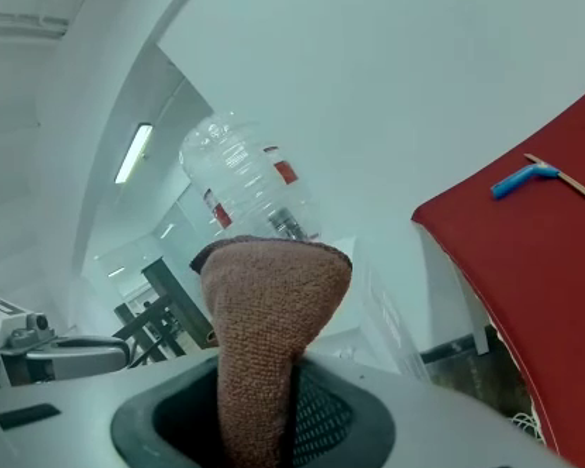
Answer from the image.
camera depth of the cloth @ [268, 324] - 7.2 centimetres
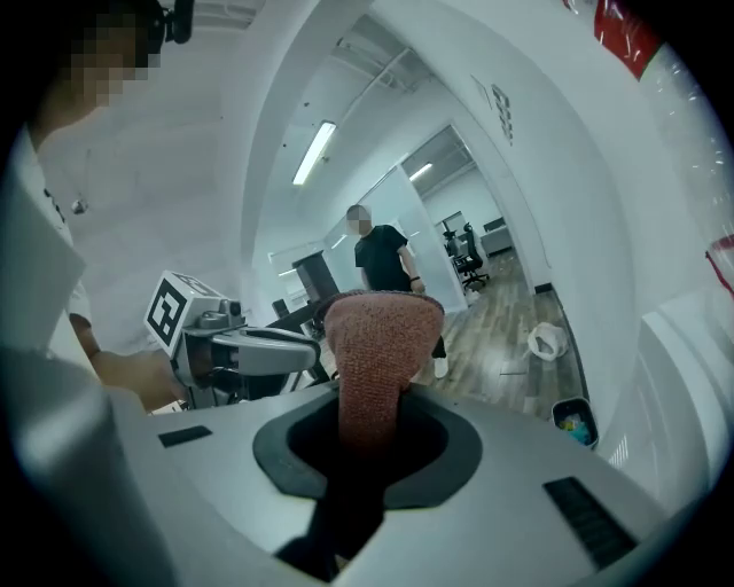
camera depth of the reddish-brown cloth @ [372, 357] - 7.9 centimetres
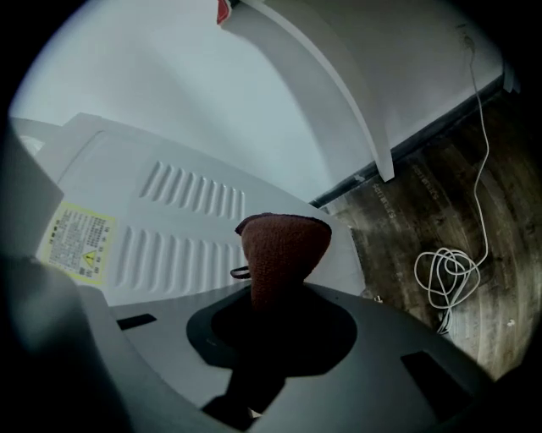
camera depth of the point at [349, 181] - 48.3 centimetres
